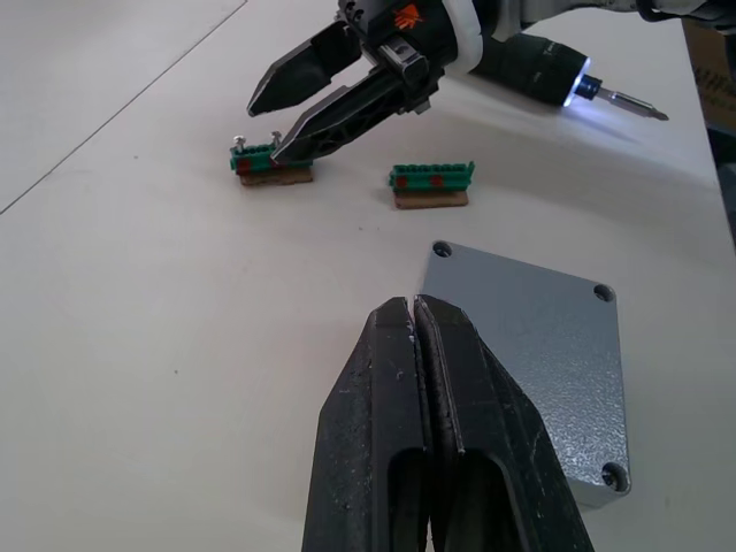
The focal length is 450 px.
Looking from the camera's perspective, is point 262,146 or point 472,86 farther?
point 472,86

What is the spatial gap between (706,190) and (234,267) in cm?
32.0

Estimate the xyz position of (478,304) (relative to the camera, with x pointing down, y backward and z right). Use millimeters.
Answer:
(11, -164, 39)

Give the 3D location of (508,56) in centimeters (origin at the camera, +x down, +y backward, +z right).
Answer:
(-16.0, -33.3, 10.2)

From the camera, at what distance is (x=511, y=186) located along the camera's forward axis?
0.944 feet

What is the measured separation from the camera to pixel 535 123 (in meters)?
0.33

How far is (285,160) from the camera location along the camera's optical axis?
0.25 metres

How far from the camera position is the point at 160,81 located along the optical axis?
0.31 meters

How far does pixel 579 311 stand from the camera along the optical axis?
0.550 ft

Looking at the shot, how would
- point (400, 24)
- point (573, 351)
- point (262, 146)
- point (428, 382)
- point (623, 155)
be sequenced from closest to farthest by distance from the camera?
point (428, 382)
point (573, 351)
point (400, 24)
point (262, 146)
point (623, 155)

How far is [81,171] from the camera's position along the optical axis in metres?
0.25

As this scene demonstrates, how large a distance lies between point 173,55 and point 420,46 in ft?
0.69

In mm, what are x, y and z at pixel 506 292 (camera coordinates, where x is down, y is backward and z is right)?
(7, -169, 51)

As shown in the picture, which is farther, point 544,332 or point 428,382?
point 544,332

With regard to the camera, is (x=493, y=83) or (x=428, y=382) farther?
(x=493, y=83)

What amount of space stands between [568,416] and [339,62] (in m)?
0.22

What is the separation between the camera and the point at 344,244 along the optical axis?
244 mm

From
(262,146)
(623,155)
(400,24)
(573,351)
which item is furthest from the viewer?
(623,155)

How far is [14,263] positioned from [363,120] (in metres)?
0.18

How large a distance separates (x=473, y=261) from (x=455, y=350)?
108 mm

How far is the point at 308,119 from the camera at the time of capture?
22.8cm

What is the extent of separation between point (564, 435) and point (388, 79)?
0.17 m

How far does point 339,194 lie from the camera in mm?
265
